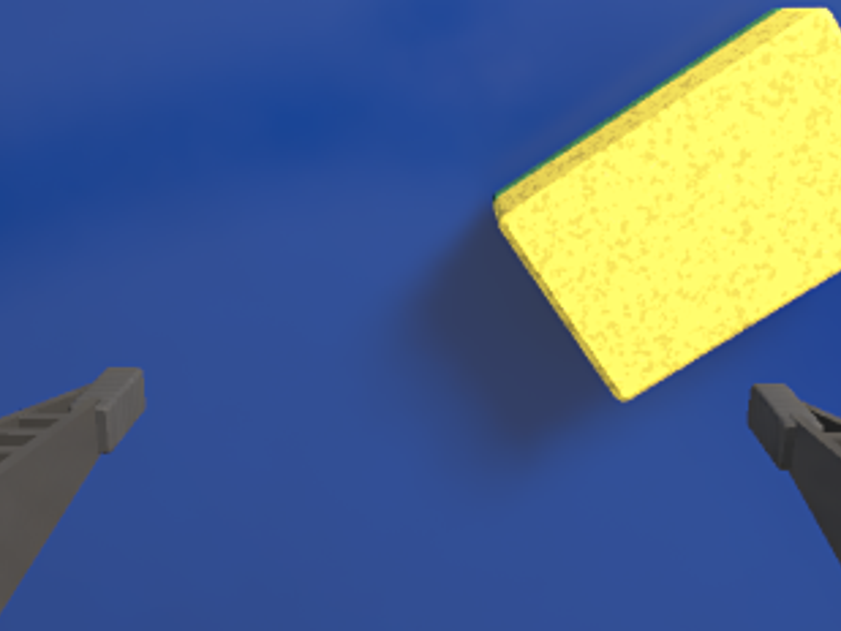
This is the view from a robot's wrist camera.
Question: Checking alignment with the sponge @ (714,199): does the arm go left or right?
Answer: right

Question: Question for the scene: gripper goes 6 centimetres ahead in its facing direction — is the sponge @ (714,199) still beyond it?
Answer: yes

